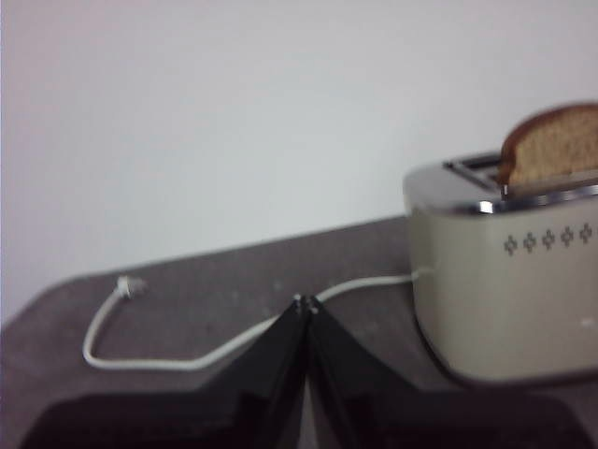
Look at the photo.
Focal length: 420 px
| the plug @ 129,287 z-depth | 69 centimeters |
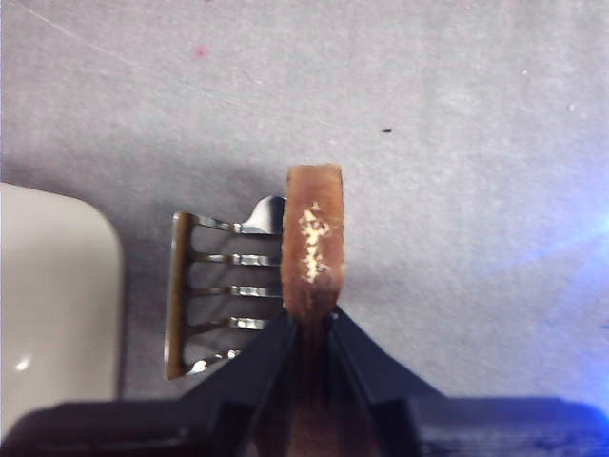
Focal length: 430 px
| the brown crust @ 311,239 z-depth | 11 centimeters |
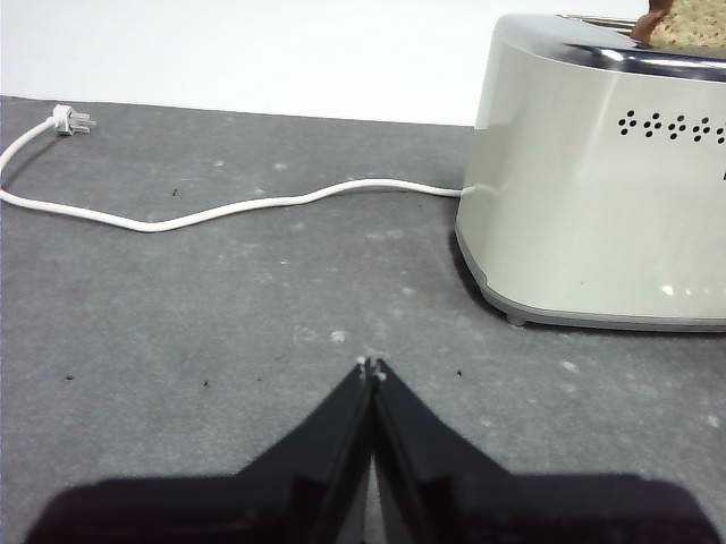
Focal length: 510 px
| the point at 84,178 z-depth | 50 centimeters |
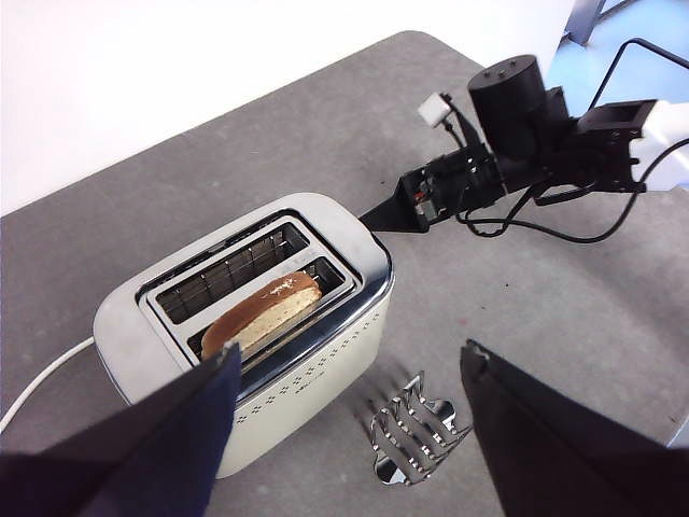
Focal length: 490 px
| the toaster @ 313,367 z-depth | 42 centimeters |
